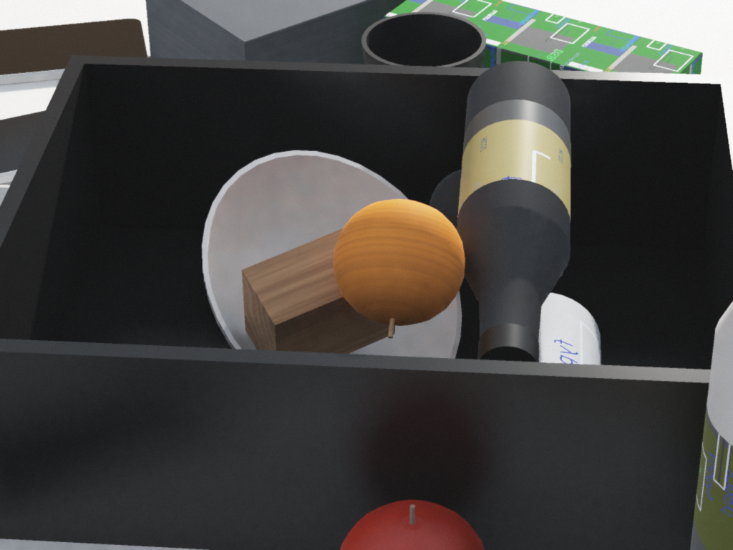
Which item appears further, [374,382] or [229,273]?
[229,273]

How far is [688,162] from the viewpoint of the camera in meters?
1.129

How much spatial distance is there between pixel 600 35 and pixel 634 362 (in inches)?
11.10

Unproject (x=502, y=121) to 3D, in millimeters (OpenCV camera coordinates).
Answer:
(74, -84, 1022)

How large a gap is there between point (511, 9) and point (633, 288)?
25.7 cm

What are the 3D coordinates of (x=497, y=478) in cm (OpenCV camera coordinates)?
(6.3, 9.8, 90.4)

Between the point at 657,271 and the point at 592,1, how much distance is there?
14.94 inches

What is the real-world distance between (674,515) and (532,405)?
0.095 meters

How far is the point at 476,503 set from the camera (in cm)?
91.5

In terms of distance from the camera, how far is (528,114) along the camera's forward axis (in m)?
1.026

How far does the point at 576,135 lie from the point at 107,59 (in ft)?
0.943

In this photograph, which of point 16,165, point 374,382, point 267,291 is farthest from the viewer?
point 16,165

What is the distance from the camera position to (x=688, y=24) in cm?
142.4

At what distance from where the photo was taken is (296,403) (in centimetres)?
89.0

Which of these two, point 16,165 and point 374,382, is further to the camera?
point 16,165

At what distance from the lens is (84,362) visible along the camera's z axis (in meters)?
0.887

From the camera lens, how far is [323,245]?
0.996 m

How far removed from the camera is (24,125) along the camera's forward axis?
1.292 metres

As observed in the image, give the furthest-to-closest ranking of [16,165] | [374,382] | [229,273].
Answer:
[16,165], [229,273], [374,382]

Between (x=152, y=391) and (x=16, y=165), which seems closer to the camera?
(x=152, y=391)

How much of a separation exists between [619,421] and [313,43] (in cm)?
50.0

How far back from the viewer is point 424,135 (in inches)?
44.69

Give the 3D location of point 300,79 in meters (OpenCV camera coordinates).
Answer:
(-0.040, -0.117, 1.121)
